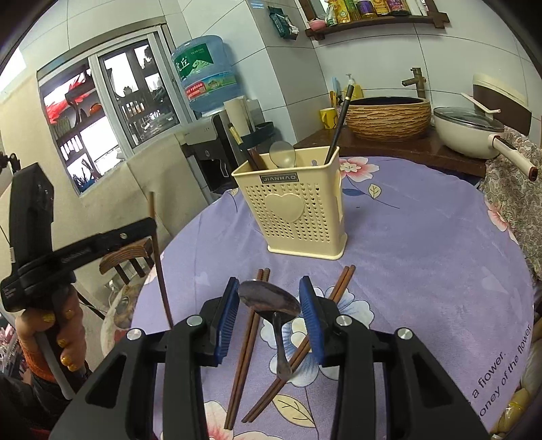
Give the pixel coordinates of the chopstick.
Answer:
(159, 267)

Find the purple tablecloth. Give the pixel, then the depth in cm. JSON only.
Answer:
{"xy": [407, 254], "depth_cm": 25.6}

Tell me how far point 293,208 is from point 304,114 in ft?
2.683

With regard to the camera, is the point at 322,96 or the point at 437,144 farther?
the point at 322,96

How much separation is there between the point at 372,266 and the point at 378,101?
0.900 meters

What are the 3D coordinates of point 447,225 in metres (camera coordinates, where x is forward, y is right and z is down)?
(0.253, 0.294, -0.006)

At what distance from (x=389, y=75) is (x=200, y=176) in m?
1.164

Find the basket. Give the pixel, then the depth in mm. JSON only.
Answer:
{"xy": [291, 210], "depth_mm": 277}

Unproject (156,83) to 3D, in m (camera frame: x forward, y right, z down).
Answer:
(0.842, -0.658, -0.838)

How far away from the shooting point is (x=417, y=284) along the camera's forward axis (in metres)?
0.212

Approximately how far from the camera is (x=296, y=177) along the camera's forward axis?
0.238 m

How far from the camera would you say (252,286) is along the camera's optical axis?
118mm

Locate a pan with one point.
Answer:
[471,132]

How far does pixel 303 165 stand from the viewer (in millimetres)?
295

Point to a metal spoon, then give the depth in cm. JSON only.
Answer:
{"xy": [271, 301], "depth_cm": 11.5}

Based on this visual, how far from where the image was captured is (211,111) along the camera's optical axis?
0.828 m

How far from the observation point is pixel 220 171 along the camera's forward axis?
3.396ft

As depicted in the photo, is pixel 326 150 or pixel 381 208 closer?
pixel 326 150

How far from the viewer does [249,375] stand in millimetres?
200

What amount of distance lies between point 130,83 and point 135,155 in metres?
0.466

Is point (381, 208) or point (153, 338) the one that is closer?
point (153, 338)

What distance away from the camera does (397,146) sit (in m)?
0.566
